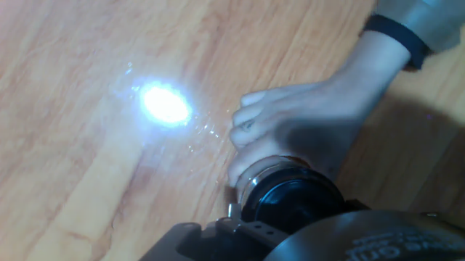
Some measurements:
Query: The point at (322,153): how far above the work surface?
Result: Around 43 mm.
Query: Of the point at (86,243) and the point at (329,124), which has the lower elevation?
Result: The point at (86,243).
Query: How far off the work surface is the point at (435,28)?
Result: Around 58 mm.
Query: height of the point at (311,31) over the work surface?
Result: Around 0 mm.
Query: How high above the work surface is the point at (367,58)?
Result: Around 43 mm.
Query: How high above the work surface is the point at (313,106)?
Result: Around 38 mm.
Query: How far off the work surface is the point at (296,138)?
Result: Around 44 mm.
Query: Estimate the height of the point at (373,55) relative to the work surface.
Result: Around 44 mm.
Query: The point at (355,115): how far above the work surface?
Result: Around 45 mm.
